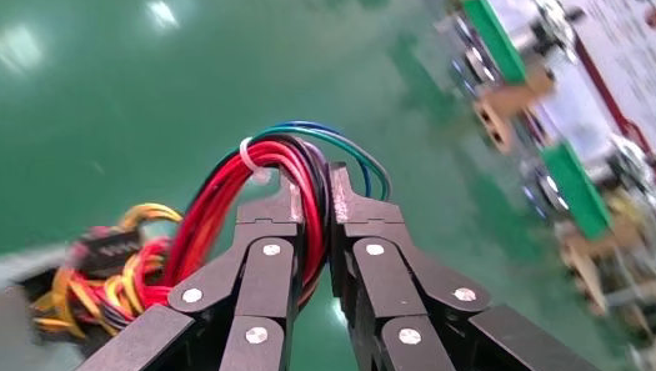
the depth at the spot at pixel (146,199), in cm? approximately 170.7 centimeters
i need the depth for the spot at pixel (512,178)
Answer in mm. approximately 4780 millimeters
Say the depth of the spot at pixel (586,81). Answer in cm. approximately 572.1 centimeters
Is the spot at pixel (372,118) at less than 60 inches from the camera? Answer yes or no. no
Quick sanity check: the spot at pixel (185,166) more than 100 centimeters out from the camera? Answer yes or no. yes
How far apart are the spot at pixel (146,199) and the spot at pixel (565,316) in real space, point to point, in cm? approximately 368.9 centimeters
